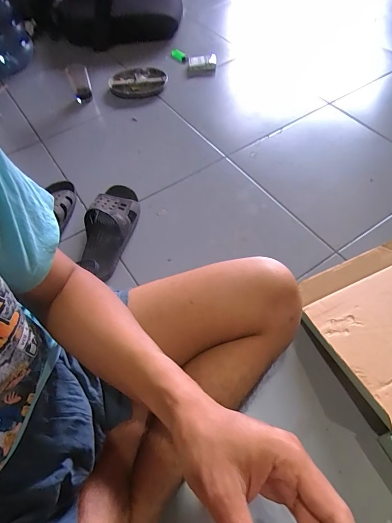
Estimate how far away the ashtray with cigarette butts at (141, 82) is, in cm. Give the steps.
Opposite edges: (108, 84), (167, 80)
Physical size: about 20.2 cm
Apparent size = sqrt((167 - 108)^2 + (84 - 80)^2) = 59 px
Focal length: about 330 px
Distance from the camera = focal length * physical size / apparent size = 330 * 20.2 / 59 = 113.0 cm
